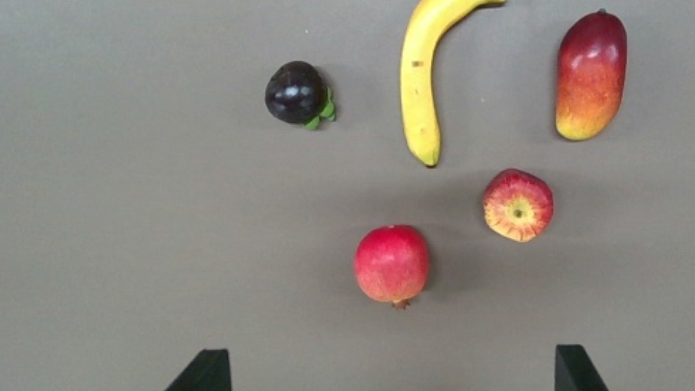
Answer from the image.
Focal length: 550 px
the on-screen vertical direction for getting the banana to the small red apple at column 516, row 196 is down
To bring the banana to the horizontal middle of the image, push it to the left.
